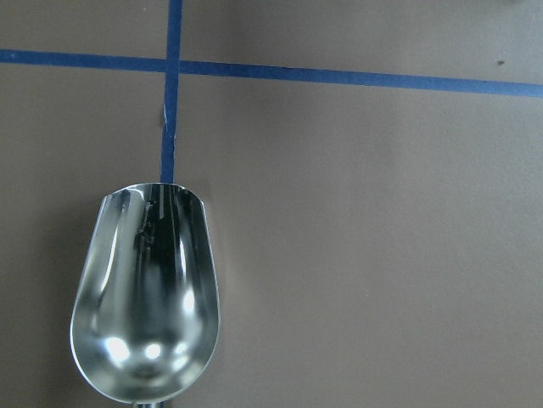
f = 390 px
1. Range to the spot at pixel (x=380, y=109)? No need to be exact. Spell it out.
Thirty-one centimetres
2. What's the z-distance of the spot at pixel (x=355, y=130) from the camera? No need to be exact. Spell it out.
Thirty-one centimetres
3. What is the depth value of the spot at pixel (x=283, y=297)? No need to be exact. Spell it out.
Thirty-one centimetres
